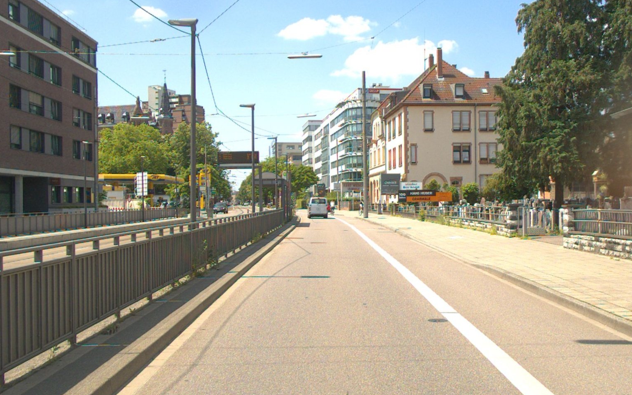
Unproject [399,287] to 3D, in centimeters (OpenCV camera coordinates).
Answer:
(148, 152, 1184)

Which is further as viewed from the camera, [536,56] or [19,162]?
[19,162]

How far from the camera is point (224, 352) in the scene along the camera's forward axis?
6.56 meters

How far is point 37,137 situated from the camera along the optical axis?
56105 mm

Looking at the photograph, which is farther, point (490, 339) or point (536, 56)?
point (536, 56)

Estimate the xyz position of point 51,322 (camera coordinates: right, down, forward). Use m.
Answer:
(-2.30, 1.04, 5.95)

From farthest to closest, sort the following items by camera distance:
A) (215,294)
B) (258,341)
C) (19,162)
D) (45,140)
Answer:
(45,140) → (19,162) → (215,294) → (258,341)

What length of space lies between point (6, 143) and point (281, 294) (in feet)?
149

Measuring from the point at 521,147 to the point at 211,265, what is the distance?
22600 millimetres

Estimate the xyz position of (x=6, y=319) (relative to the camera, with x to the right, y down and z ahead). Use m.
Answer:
(-2.31, 0.87, 5.14)

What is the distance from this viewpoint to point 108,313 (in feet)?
25.0

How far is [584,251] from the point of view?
1694cm

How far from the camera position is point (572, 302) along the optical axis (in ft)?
31.1

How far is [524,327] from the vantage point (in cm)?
793

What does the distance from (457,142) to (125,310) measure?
218 ft

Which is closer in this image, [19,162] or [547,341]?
[547,341]

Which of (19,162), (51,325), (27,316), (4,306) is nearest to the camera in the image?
(4,306)

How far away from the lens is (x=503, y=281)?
42.3ft

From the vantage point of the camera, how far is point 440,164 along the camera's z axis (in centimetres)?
7188

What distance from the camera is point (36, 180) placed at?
55.0m

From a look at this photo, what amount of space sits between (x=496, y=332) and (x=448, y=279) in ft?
18.1

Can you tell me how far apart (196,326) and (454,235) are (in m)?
22.2

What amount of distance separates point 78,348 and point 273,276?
734 centimetres
